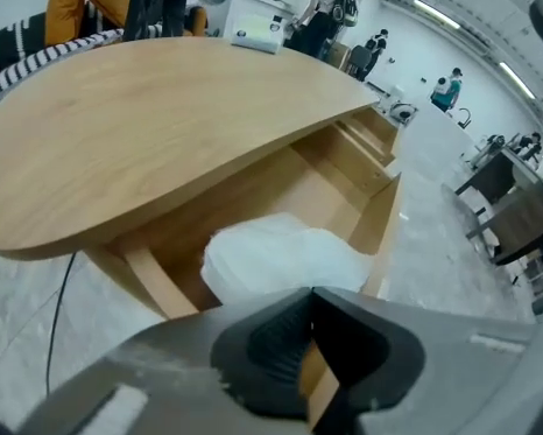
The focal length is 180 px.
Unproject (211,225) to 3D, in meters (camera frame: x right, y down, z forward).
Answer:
(-0.066, 0.010, 0.195)

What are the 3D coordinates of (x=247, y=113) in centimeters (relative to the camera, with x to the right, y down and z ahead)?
(-2.5, -9.5, 14.8)

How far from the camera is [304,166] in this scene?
0.928 ft

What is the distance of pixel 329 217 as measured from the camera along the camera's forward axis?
24.4 cm

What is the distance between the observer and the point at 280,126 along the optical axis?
148 mm

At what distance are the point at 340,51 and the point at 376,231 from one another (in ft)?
12.61

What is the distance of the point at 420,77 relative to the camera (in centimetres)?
257.0

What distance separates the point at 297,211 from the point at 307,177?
70 millimetres

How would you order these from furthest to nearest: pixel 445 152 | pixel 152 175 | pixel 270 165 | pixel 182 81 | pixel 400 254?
pixel 445 152
pixel 400 254
pixel 270 165
pixel 182 81
pixel 152 175

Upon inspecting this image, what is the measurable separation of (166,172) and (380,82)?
18.280 ft

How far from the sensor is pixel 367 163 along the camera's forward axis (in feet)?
0.85

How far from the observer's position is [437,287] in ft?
2.06

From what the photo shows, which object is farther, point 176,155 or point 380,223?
point 380,223

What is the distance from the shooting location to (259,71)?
0.777 feet

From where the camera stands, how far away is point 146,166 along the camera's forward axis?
0.09m

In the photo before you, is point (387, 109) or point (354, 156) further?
point (387, 109)

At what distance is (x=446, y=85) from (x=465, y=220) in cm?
312.5

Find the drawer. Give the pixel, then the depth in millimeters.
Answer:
[385,212], 204 millimeters
